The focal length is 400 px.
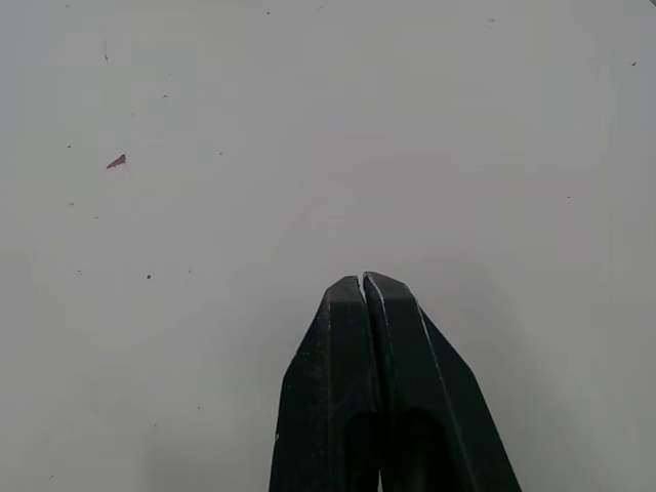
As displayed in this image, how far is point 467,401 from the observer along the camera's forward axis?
0.061 meters

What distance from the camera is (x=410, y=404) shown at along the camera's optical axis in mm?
58

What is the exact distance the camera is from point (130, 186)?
14.4 centimetres

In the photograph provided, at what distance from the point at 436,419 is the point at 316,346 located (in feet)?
0.074

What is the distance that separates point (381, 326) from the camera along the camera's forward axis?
7.0 centimetres

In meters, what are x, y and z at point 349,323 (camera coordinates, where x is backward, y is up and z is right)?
(-0.072, -0.014, 0.003)

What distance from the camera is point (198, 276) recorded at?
0.123 meters

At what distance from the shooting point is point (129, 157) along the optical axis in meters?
0.149

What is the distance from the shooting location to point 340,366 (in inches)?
2.51

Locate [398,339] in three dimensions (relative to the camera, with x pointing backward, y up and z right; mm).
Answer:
(-67, -15, 11)

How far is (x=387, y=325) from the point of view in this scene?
0.070m

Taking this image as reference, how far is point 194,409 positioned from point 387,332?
60 mm

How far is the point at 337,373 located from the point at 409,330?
15 millimetres

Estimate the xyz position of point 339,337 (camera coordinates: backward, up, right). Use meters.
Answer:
(-0.069, -0.016, 0.002)

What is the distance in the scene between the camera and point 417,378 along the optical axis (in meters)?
0.062
